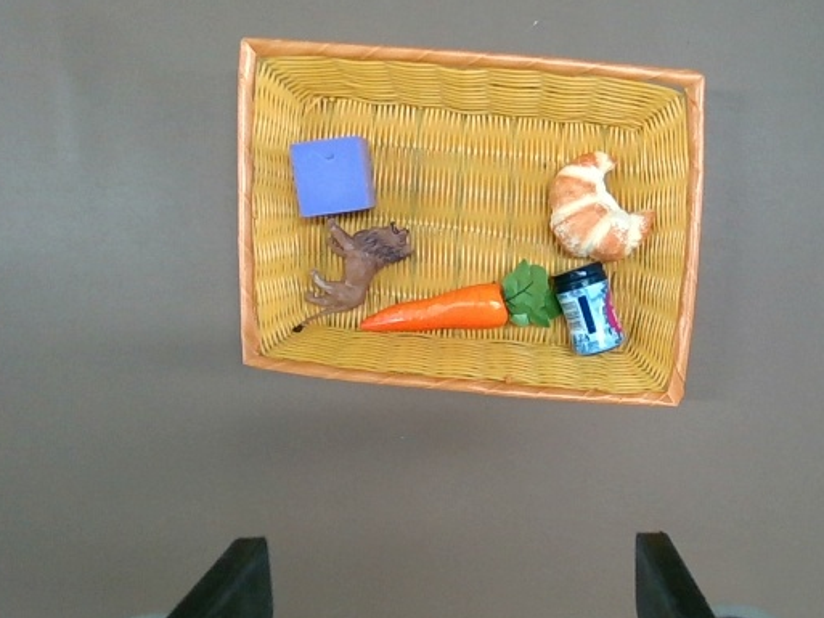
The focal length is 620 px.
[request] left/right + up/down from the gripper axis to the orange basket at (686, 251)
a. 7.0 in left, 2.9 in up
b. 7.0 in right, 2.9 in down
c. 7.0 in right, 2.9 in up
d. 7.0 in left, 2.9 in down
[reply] c
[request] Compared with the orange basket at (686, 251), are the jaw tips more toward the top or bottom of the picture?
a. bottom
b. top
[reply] a
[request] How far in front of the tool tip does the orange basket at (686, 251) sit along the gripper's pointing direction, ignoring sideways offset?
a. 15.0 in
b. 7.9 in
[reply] a
